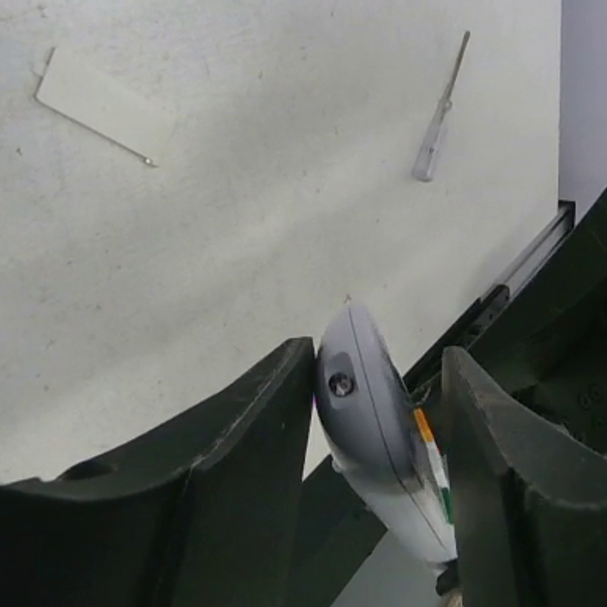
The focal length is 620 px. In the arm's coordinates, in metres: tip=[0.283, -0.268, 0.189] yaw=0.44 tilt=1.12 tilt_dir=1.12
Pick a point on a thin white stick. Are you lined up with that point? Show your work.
Thin white stick: pixel (437, 114)
Spot straight below the gripper: (9, 260)
Gap right in the picture ≈ 0.330 m
Gap up in the picture ≈ 0.050 m
Picture right, in the arm's axes = (cos(yaw), sin(yaw)) = (cos(0.44), sin(0.44)) = (0.905, 0.426)
Picture up, in the arm's axes = (-sin(yaw), cos(yaw)) = (-0.426, 0.905)
Move = gap right · picture right + gap up · picture up = 0.330 · (0.905, 0.426) + 0.050 · (-0.426, 0.905) = (0.277, 0.186) m
New position = tip + move = (0.283, -0.268) + (0.277, 0.186) = (0.560, -0.082) m
Distance to move = √(0.277² + 0.186²) = 0.334 m
Lined up (within 0.02 m)? 0.334 ≥ 0.02, so no
